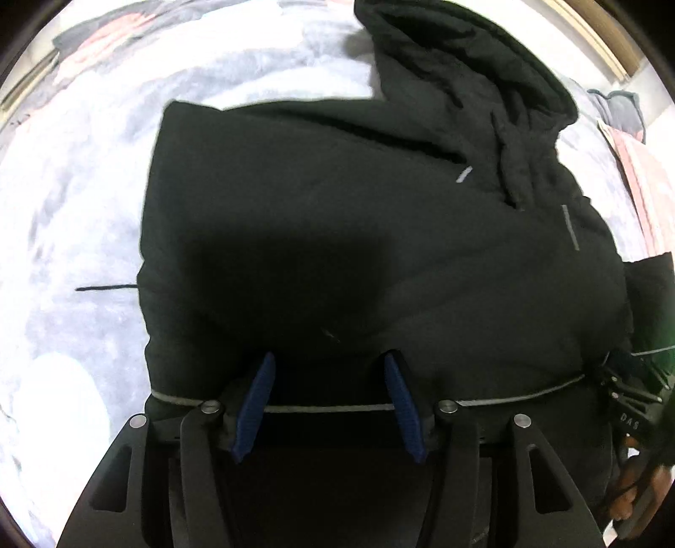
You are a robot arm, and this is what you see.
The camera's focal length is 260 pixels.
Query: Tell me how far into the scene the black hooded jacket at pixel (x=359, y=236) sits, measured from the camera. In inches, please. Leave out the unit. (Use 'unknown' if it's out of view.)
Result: 4.6
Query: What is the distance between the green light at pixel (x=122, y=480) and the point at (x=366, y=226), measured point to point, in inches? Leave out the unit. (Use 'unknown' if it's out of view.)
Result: unknown
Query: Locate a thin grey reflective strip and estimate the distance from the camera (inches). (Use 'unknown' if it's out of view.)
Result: (x=329, y=409), 4.3 in
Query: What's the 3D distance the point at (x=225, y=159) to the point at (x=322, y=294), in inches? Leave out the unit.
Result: 3.1
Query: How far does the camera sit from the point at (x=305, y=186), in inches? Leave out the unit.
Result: 4.5
